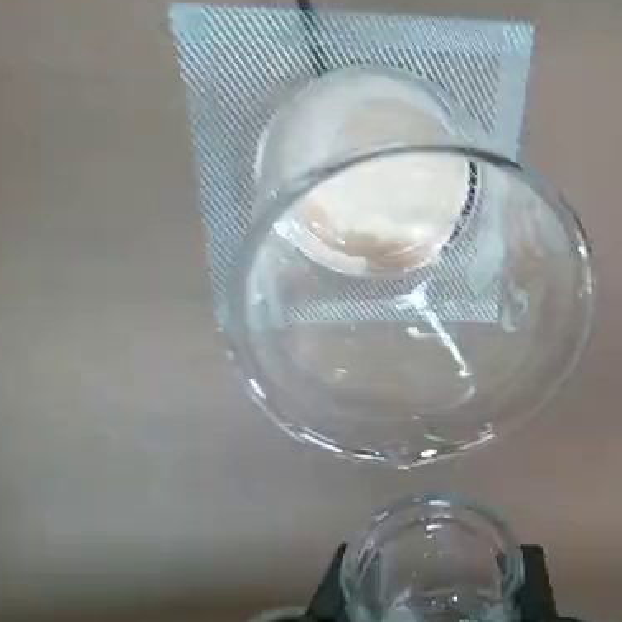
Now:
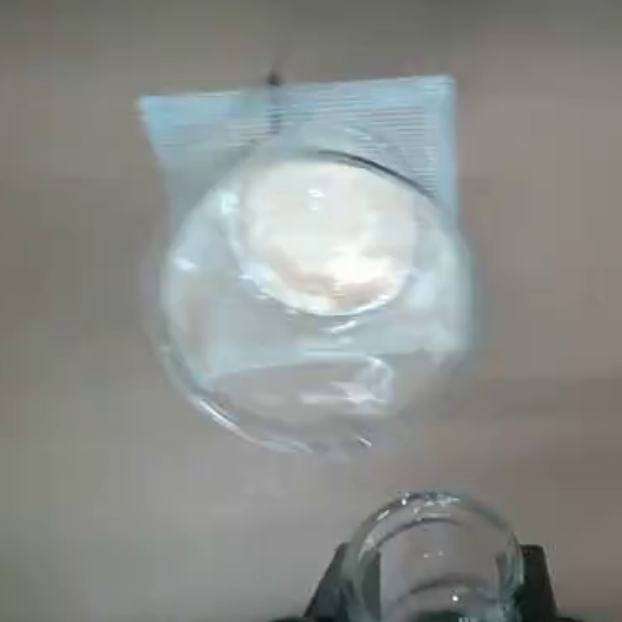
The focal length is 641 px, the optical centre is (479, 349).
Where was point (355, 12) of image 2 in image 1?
out of view
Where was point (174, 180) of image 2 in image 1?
[200, 108]
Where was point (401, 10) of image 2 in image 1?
out of view
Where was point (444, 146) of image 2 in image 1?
[513, 104]
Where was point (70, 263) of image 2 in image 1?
[36, 167]
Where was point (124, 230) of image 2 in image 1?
[104, 136]
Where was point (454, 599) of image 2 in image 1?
moved
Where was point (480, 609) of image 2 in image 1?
moved
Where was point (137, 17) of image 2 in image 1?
out of view
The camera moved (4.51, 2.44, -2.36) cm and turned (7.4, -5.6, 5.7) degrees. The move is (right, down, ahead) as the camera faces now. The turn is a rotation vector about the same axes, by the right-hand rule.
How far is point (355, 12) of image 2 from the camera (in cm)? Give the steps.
Match in image 1: out of view, so can't triangulate
Estimated depth ≈ 36.3 cm
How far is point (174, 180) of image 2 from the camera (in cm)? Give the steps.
Match in image 1: (200, 108)
Lens distortion: small
With the camera's turn undone = (200, 108) rotated by (-7.4, 5.6, -5.7) degrees = (263, 229)
Shift in x = 263 - 174 = 89 px
Pixels from centre = 263 - 479 = -216 px
Depth = (focal length × move right - pixels from centre × move ahead) / shift = (641 × 4.51 - (-216) × (-2.36)) / 89 = (2890.91 - 509.76) / 89 = 2381.15 / 89 = 26.8 cm
